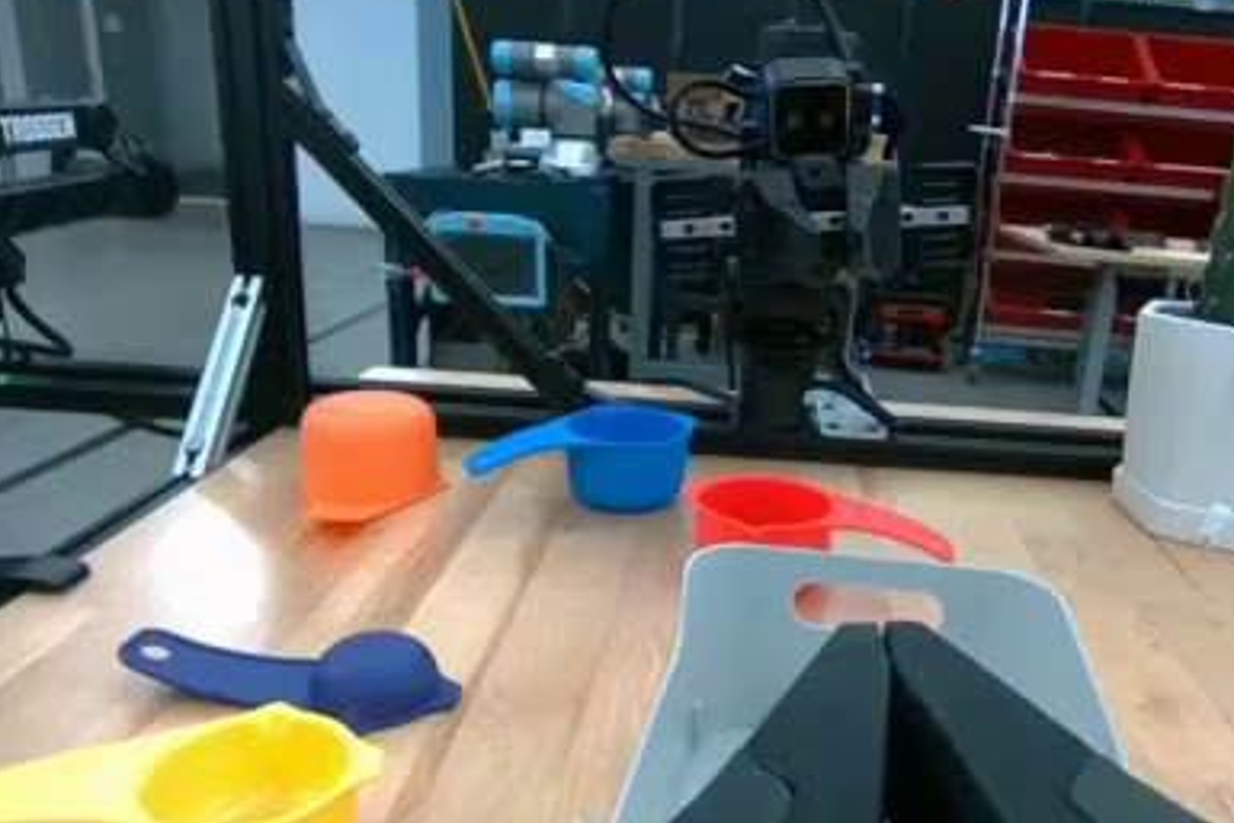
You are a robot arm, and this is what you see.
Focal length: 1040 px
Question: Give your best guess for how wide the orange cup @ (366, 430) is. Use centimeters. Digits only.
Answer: 7.7

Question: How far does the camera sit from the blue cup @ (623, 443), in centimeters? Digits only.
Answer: 60.5

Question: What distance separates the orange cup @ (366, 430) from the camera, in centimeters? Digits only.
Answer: 59.8

